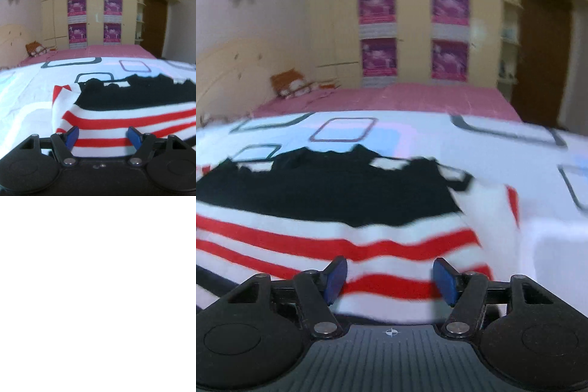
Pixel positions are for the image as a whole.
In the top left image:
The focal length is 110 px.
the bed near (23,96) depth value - 24 centimeters
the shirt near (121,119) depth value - 17 centimeters
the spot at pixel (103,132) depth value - 15 centimeters
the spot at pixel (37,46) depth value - 146 centimeters
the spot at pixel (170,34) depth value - 231 centimeters
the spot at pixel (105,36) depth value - 214 centimeters
